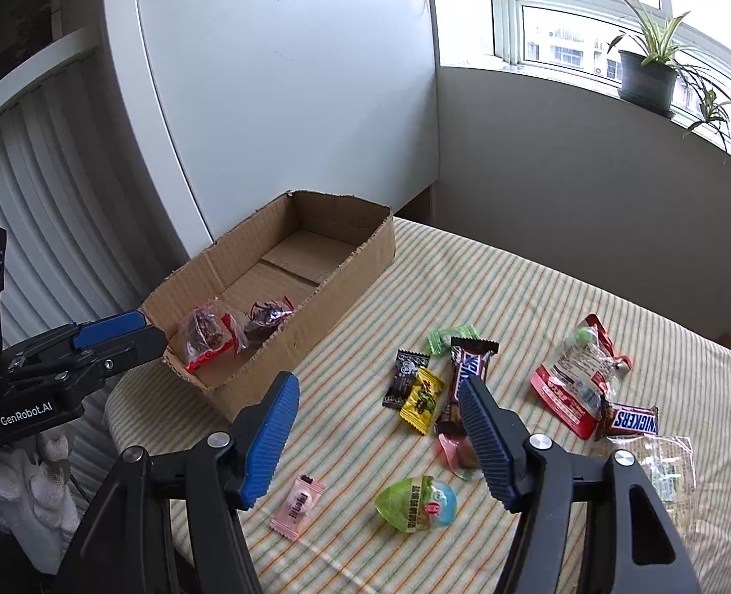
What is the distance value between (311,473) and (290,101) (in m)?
0.436

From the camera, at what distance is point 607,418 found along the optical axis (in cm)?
17.1

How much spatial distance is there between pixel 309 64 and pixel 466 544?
21.91 inches

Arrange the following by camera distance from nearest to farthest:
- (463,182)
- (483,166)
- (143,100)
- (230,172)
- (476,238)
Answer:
(143,100), (230,172), (483,166), (463,182), (476,238)

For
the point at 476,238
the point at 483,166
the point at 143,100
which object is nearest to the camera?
the point at 143,100

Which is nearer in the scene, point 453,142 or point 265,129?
point 265,129

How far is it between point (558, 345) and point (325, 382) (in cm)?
21.3

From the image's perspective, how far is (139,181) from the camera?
0.299 meters

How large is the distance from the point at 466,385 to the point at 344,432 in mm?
141

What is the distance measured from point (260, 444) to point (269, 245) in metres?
0.350

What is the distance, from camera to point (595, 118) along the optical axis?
16.97 inches

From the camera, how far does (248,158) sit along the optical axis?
0.354m

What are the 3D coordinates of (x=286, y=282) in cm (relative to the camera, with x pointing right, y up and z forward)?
(-9.0, 1.7, 35.1)

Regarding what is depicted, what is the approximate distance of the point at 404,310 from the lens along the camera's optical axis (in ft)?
0.990

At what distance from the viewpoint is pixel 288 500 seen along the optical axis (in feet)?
0.590

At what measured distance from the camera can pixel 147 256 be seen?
39.4 centimetres

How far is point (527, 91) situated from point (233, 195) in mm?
617

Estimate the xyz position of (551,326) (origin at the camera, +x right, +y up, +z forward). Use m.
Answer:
(0.178, -0.028, 0.259)

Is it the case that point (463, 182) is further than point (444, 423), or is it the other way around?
point (463, 182)

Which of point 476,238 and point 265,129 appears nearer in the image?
point 265,129

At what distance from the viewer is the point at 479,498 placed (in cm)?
16.9

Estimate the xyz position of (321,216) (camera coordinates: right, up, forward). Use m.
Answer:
(-0.057, 0.105, 0.395)

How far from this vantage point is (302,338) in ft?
0.838
